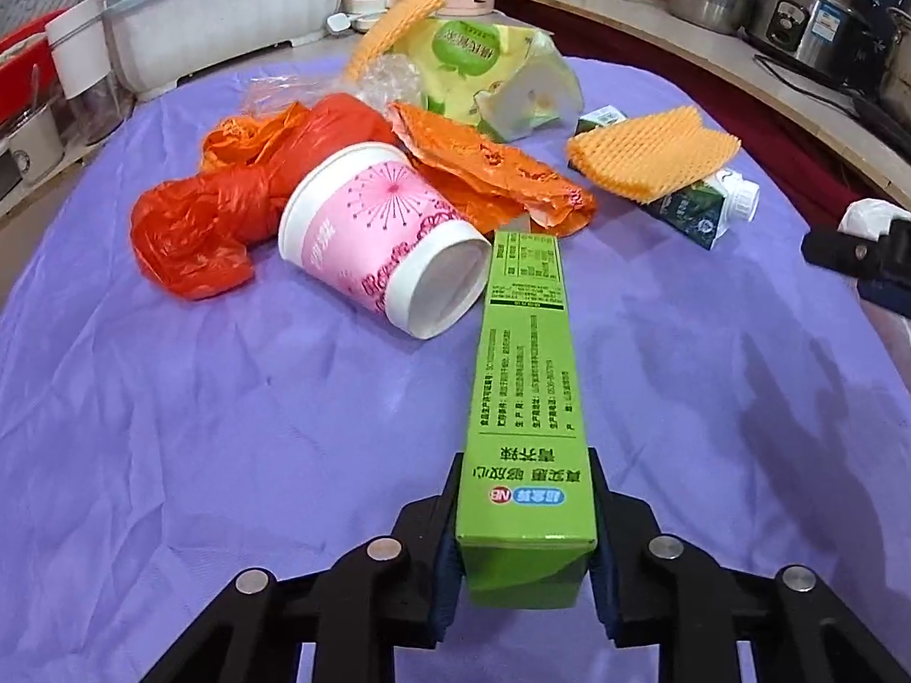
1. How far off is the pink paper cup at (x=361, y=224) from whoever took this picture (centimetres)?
17.2 cm
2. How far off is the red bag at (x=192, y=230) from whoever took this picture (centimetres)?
16.8 cm
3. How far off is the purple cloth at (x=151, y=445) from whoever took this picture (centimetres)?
14.4 cm
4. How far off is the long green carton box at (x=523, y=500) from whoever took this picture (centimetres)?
9.0 cm
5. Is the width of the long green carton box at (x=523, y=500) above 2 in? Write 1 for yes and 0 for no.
0
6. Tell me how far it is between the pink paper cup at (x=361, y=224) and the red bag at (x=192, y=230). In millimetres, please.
94 mm
